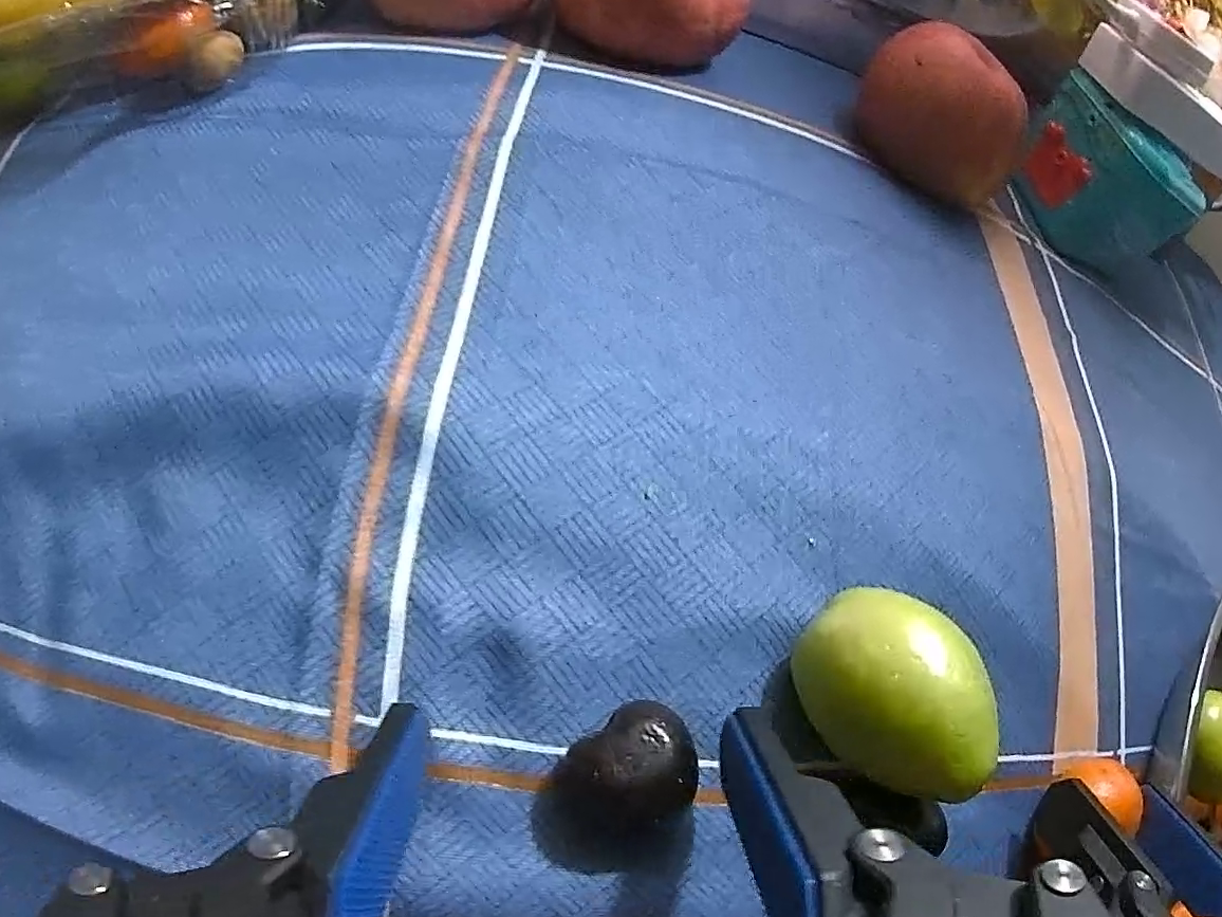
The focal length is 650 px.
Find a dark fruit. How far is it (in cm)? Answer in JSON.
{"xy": [631, 772], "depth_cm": 11.6}
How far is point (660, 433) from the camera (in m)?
0.15
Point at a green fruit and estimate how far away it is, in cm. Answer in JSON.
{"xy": [889, 681], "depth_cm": 11.3}
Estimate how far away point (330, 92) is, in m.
0.17
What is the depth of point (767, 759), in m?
0.10
